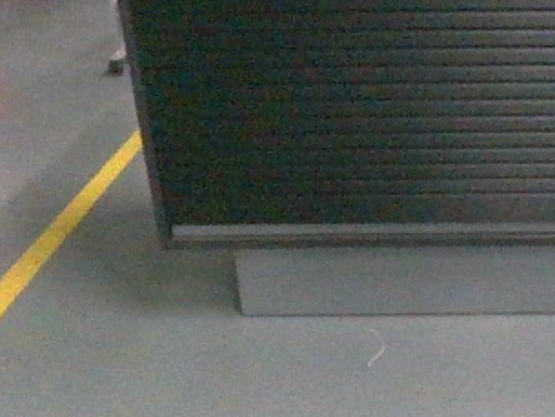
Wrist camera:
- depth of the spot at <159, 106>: 105cm.
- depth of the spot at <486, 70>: 96cm.
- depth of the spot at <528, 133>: 98cm.
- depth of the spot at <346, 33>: 97cm.
